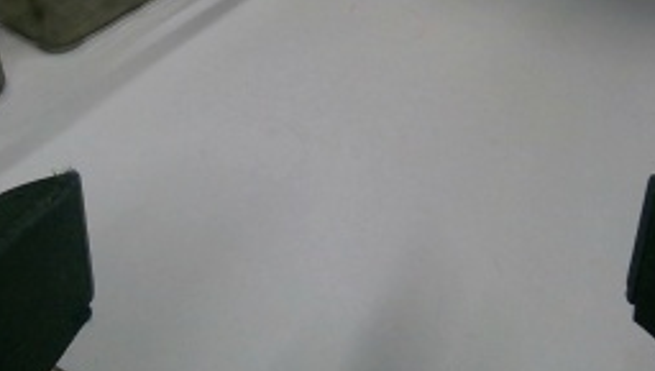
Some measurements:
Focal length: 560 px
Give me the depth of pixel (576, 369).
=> About 174 mm
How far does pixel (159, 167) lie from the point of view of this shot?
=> About 197 mm
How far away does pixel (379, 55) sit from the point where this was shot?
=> About 266 mm
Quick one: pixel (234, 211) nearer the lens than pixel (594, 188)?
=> Yes
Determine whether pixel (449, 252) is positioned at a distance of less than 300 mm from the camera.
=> Yes
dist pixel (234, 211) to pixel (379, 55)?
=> About 119 mm
